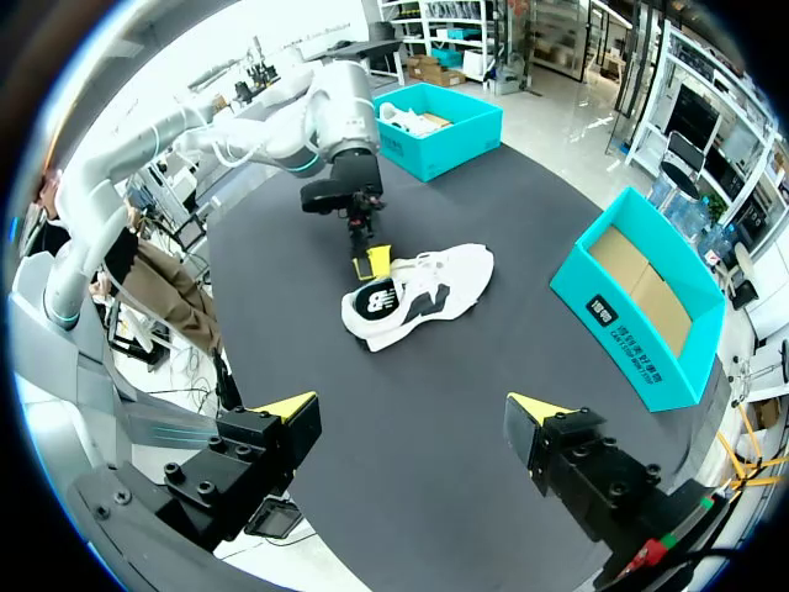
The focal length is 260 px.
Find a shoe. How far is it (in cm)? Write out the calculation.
Pixel: (434, 286)
Endpoints: (406, 261), (431, 320)
Apparent size = √((431 - 406)² + (320 - 261)²) = 64 px
Real size ≈ 10.9 cm
Depth = focal length × real size / apparent size = 260 × 10.9 / 64 = 44.3 cm
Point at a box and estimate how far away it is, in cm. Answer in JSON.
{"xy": [631, 278], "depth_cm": 43.6}
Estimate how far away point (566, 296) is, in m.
0.435
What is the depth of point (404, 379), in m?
0.434
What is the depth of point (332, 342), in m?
0.479
